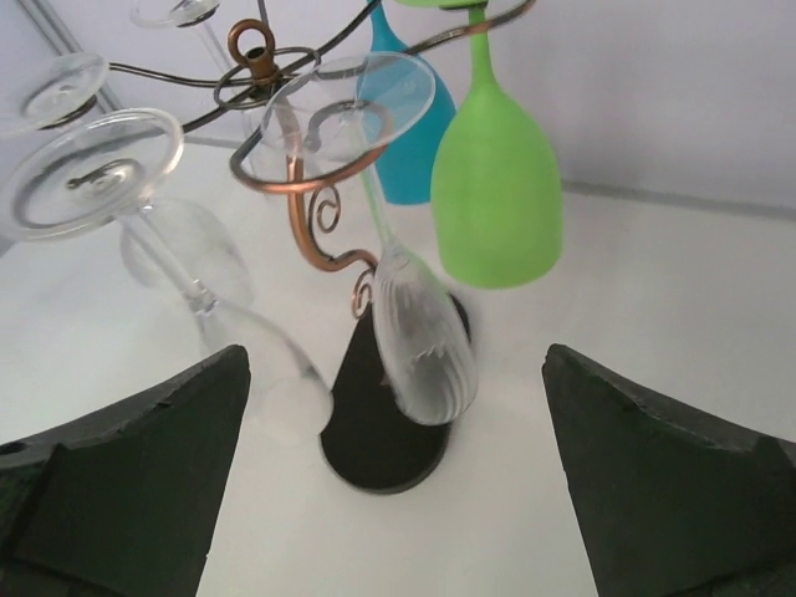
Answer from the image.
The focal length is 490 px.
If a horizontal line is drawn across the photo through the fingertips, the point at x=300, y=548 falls below it.
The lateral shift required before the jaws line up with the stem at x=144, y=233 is 10 centimetres left.
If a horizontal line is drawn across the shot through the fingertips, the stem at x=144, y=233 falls above it.
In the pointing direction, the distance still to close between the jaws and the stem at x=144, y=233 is 6 centimetres.
